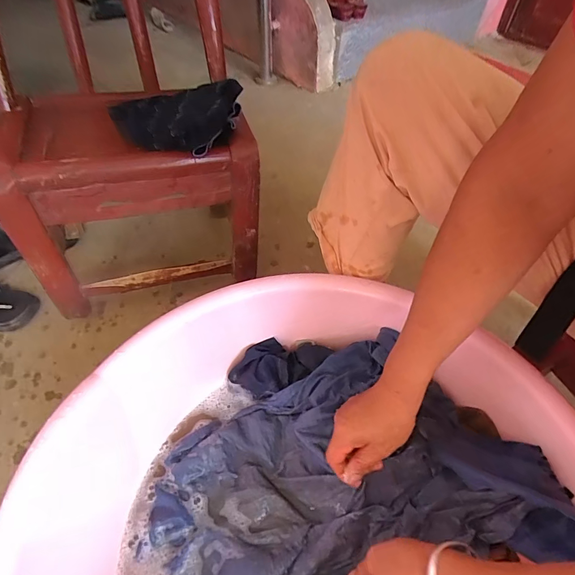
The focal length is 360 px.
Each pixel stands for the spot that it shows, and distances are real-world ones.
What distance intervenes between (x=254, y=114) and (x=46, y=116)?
659 millimetres

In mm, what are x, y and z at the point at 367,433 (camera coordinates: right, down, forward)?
(85, 155, 380)

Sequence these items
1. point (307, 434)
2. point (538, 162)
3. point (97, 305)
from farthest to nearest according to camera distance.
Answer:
point (97, 305), point (307, 434), point (538, 162)

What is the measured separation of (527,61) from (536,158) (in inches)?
68.48

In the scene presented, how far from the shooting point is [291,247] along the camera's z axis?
2.758ft

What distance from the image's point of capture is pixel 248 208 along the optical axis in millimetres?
617

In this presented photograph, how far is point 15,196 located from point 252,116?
0.777 m

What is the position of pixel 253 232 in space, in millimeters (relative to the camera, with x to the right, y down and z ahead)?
(-62, -100, 649)

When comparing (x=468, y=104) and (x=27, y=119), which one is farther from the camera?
(x=27, y=119)

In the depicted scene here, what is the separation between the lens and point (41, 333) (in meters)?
0.680

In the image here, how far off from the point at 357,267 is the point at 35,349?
60.5 cm

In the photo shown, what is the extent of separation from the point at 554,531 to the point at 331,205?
445mm

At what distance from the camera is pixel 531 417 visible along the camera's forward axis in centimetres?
41.3

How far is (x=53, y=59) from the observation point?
103.3 centimetres

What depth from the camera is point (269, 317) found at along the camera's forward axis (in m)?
0.517

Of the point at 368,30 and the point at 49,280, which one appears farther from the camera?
the point at 368,30

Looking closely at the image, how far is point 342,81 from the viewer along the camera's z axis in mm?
1378

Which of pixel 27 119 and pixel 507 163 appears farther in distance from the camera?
pixel 27 119

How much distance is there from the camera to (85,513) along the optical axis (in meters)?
0.396

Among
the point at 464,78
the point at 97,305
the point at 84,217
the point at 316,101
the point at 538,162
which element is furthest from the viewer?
the point at 316,101

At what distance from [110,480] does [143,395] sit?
0.106 metres

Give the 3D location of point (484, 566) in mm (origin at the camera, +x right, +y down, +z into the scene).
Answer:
(147, 208, 266)

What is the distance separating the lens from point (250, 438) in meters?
0.511
